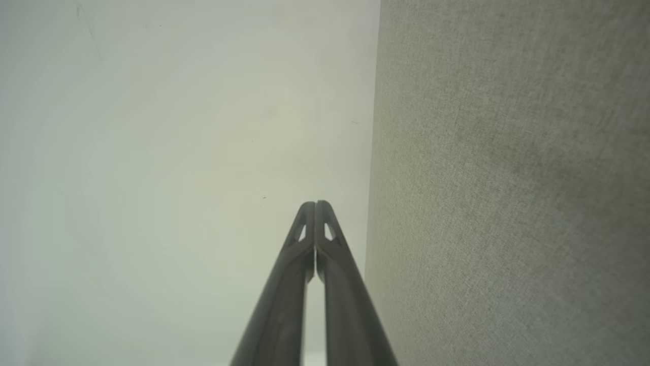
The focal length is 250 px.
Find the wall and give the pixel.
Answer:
[177,152]

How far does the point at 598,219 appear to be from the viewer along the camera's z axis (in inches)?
4.02
